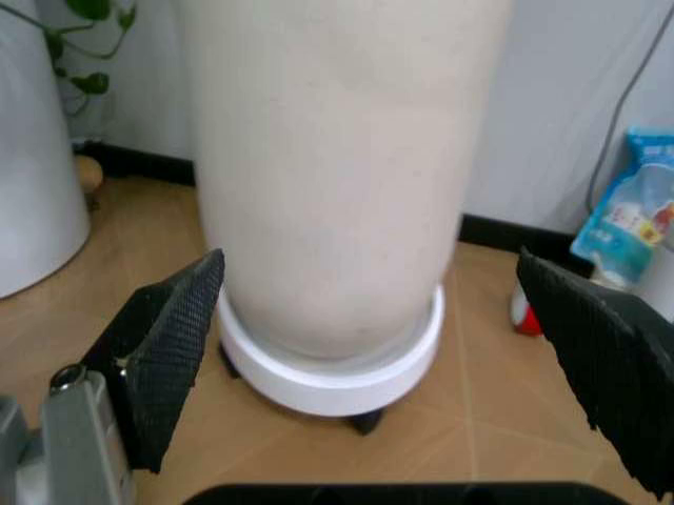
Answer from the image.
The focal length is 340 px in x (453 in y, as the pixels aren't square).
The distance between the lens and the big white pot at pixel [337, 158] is 32.4 centimeters.
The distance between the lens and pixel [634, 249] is 62.9 centimeters.
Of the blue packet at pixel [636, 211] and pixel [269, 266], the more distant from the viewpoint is the blue packet at pixel [636, 211].
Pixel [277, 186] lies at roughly 34.4 centimeters from the camera.
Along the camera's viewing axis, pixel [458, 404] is 55.8 centimeters out.
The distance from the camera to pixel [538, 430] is 53.0 centimeters.
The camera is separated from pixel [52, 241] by 71.3 centimeters.
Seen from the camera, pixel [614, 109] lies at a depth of 72.0 centimeters.
